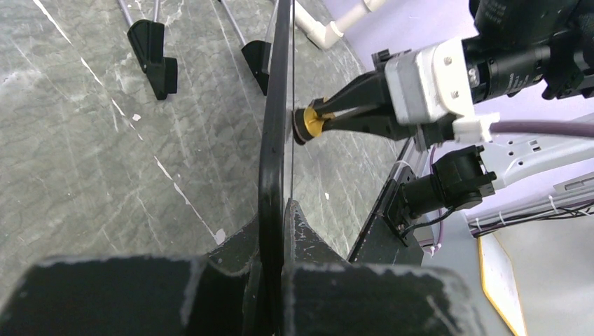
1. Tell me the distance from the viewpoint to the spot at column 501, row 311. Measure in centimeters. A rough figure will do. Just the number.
68
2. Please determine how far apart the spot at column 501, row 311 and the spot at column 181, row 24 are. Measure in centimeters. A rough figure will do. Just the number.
84
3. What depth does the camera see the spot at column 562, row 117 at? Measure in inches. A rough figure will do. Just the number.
25
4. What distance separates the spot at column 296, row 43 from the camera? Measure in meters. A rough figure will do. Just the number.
0.52
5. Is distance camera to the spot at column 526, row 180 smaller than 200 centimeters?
Yes.
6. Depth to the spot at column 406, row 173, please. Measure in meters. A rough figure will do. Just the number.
0.61
